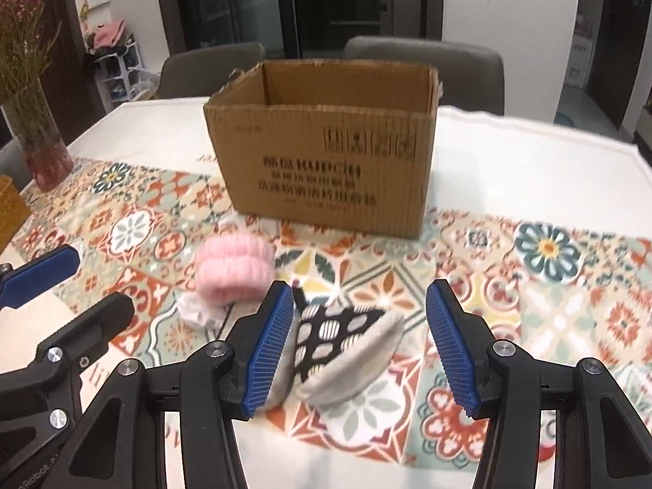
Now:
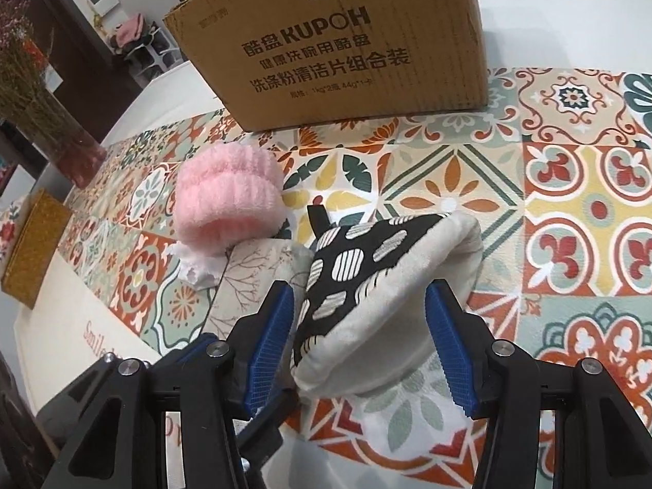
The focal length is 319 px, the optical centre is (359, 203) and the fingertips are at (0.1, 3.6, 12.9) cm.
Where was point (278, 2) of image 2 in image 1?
[303, 142]
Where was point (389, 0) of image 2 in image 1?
[377, 168]
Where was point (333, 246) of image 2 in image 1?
[317, 317]
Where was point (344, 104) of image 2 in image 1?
[321, 216]
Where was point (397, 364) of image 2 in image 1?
[350, 389]
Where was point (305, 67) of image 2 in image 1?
[304, 187]
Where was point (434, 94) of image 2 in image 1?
[385, 225]
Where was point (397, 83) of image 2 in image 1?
[363, 214]
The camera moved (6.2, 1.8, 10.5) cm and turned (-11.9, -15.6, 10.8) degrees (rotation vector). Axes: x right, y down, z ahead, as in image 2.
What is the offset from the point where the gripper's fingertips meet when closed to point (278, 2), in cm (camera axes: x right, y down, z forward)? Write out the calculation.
Match in image 1: (303, 142)
Lens distortion: too large to triangulate
Depth by eye ≈ 17.0 cm
Right of the camera ≈ -5.2 cm
Down from the camera ≈ -12.9 cm
From the fingertips = (right, down, depth) − fingertips = (-5.2, -12.9, 17.0) − (0.1, 3.6, 12.9) = (-5.3, -16.5, 4.1) cm
Between the fingers? no
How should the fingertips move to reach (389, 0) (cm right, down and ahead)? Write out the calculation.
Match in image 1: (377, 168)
Lens distortion: too large to triangulate
Depth by eye ≈ 15.5 cm
Right of the camera ≈ 1.7 cm
Down from the camera ≈ -11.7 cm
From the fingertips = (right, down, depth) − fingertips = (1.7, -11.7, 15.5) − (0.1, 3.6, 12.9) = (1.6, -15.3, 2.6) cm
Between the fingers? no
